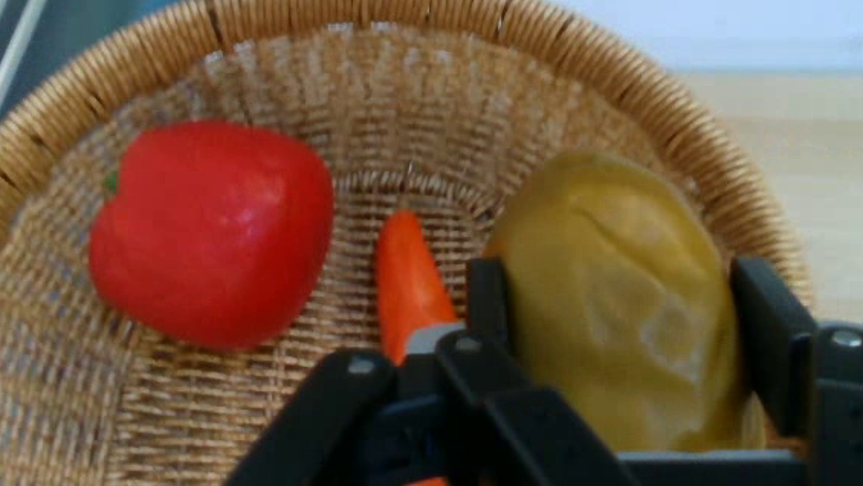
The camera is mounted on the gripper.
- Which sits further from the lens, the yellow pepper located at [620, 298] or the basket? Use a full sentence.
- Depth comparison of the basket and the yellow pepper located at [620, 298]: the farther is the basket.
- what is distance of the red pepper located at [208, 230] to the camera
Use a full sentence.
- The z-distance from the camera to the red pepper located at [208, 230] is 278 mm.
- Is the breadth of the red pepper located at [208, 230] smaller than 48 mm? (yes/no)
- no
